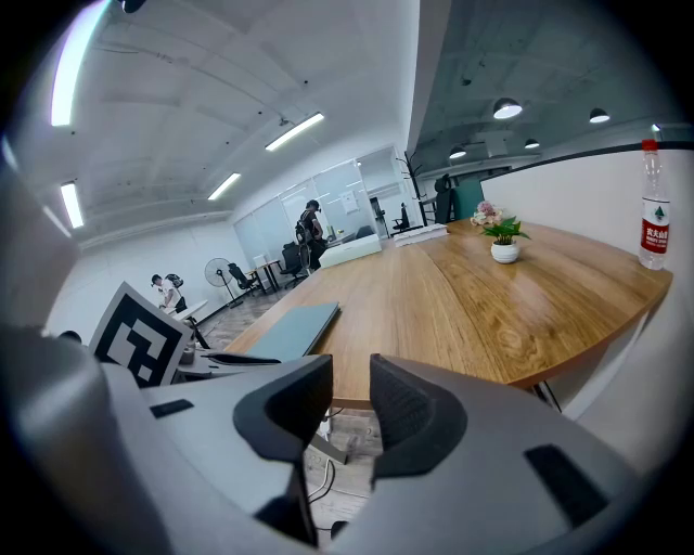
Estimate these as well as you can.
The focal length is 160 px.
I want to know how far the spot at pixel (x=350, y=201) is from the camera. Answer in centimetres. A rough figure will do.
Looks like 356 centimetres.
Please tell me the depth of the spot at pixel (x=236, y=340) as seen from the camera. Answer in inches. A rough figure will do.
Around 14 inches.
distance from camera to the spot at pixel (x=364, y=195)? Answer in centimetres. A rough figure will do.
The camera is 347 centimetres from the spot at pixel (x=364, y=195).
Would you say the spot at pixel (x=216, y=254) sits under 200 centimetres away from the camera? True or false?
false
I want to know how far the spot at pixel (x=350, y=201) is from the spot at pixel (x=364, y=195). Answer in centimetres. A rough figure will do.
roughly 34 centimetres
